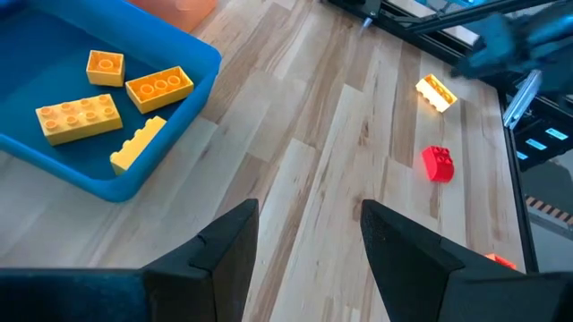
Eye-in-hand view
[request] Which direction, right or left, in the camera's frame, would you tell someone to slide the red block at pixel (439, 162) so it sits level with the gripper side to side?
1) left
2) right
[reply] 1
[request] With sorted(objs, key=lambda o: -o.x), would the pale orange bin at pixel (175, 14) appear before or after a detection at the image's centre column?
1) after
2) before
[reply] 1
